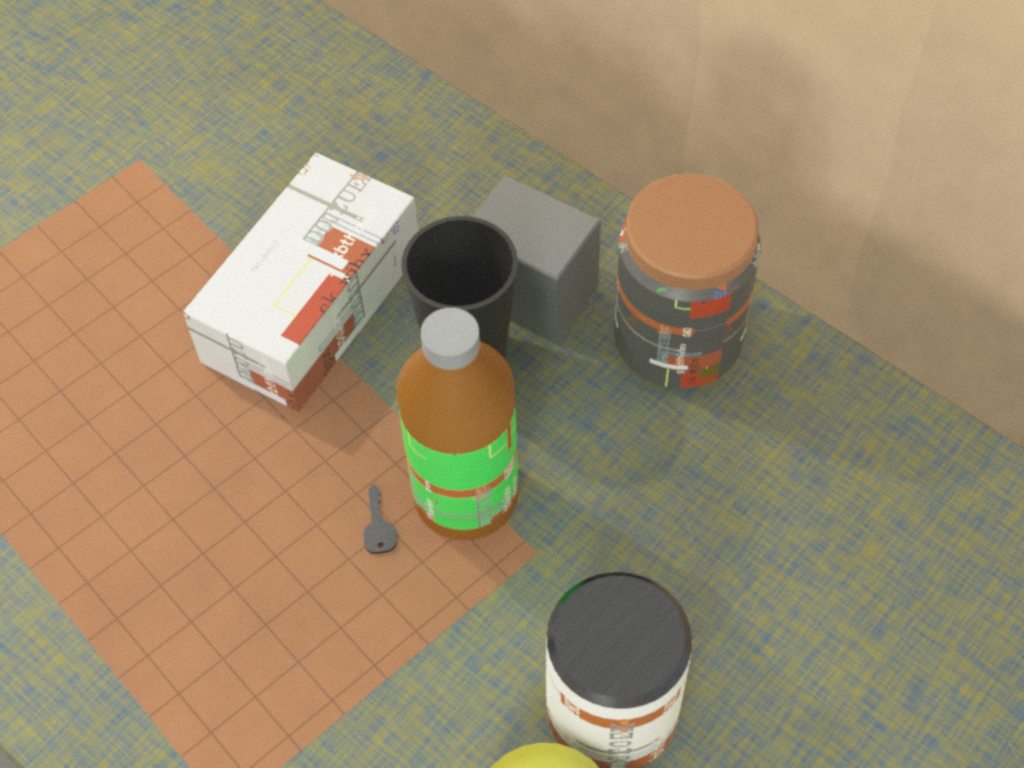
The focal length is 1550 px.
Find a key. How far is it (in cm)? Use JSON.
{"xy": [378, 527], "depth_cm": 93.7}
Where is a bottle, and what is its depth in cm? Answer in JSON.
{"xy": [459, 429], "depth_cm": 82.6}
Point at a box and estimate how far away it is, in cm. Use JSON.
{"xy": [303, 281], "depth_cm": 96.5}
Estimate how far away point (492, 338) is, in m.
0.941
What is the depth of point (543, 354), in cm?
100.4
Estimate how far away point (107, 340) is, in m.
1.016
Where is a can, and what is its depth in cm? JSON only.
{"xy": [616, 668], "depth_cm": 77.4}
